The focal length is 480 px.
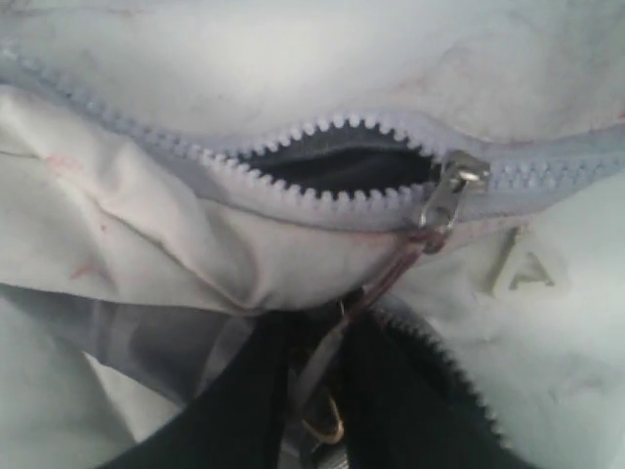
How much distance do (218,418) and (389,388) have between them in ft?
0.095

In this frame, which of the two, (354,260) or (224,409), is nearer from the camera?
(224,409)

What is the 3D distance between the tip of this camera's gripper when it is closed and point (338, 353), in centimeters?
1.5

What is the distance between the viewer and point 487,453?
0.210 feet

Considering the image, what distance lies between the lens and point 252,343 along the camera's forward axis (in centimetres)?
9.6

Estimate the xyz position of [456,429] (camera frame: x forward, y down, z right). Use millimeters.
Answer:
(71, 32, 21)

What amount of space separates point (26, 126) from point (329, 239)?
0.223ft

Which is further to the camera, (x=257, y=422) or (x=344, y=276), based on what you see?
(x=344, y=276)

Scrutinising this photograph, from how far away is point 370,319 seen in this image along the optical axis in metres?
0.109

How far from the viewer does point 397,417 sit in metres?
0.073

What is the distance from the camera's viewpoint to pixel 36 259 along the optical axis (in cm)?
10.6

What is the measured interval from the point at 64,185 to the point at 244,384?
59mm

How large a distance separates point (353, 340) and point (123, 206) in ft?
0.183

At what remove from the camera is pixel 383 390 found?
0.081 meters

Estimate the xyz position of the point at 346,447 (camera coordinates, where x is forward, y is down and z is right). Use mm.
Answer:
(104, 50, 8)

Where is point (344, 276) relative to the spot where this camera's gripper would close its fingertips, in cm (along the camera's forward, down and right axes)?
(-1.1, -1.8, 0.6)

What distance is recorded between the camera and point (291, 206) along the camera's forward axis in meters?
0.111

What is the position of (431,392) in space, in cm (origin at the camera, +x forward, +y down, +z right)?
(8.2, 3.0, 2.0)

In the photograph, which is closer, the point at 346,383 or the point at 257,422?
the point at 257,422

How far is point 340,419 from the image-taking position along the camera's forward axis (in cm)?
10.7

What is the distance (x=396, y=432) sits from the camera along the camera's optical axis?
0.069 metres

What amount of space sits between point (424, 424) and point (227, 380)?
3.3 centimetres

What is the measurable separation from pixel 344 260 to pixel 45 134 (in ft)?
0.227
